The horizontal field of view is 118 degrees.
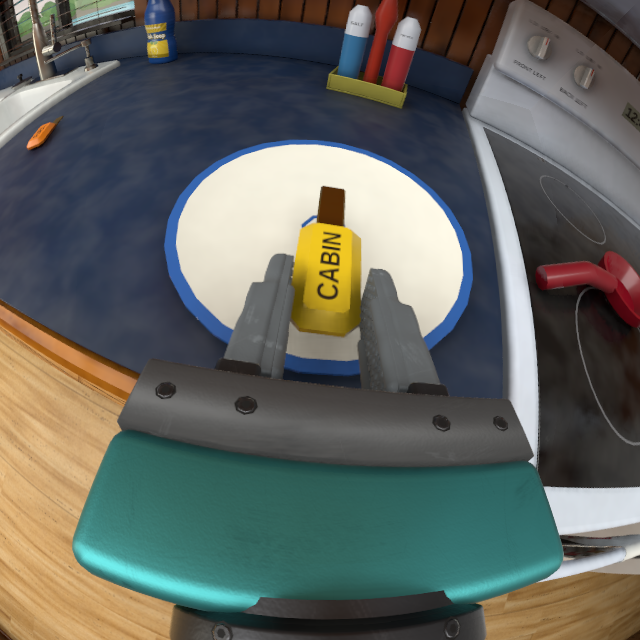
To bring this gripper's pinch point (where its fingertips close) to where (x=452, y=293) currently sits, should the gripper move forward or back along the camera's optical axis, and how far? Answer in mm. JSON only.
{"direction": "forward", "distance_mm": 66}

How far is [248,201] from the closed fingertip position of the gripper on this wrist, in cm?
14.7

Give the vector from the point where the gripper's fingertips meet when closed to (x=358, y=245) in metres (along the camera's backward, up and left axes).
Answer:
(-0.018, 0.025, -0.018)

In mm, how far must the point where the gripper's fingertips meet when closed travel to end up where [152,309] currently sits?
130

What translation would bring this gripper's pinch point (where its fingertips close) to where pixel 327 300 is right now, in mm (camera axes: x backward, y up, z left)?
(7, -8, 0)

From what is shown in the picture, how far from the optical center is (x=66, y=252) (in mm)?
209

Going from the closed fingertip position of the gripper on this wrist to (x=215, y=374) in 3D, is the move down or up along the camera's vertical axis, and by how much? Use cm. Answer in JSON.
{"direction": "down", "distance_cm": 2.9}

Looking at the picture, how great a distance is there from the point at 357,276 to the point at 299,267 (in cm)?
3.0

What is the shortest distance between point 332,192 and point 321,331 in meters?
0.113

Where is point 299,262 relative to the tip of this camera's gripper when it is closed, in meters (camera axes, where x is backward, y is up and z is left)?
(-0.006, 0.013, 0.014)

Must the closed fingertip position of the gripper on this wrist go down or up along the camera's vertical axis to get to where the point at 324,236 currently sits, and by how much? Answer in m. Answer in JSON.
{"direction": "up", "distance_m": 0.028}

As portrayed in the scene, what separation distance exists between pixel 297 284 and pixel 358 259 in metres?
0.038

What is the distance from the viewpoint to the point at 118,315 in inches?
7.53

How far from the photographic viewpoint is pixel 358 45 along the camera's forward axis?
353mm

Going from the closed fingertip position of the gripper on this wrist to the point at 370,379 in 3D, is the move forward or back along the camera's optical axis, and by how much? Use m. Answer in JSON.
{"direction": "back", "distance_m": 0.035}

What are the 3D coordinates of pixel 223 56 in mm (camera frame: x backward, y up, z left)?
(-493, 586, 214)

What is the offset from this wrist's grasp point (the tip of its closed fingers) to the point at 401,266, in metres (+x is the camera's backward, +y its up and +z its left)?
(-0.087, 0.026, -0.061)

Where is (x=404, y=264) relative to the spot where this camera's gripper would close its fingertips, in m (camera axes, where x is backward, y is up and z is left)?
(-0.089, 0.028, -0.064)

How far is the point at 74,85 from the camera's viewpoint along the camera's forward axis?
1.276ft

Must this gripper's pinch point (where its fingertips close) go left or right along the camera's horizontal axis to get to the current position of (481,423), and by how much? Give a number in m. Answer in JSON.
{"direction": "right", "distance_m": 0.035}
